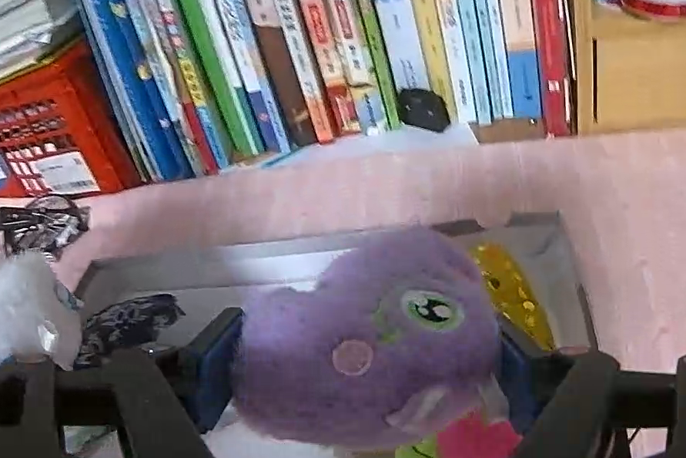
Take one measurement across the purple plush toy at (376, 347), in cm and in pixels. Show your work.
Physical size: about 6.0 cm
Opposite edges: (241, 419), (486, 289)
Apparent size = sqrt((486 - 241)^2 + (419 - 289)^2) = 277 px
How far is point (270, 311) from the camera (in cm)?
12.2
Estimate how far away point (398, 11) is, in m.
0.419
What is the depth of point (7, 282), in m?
0.167
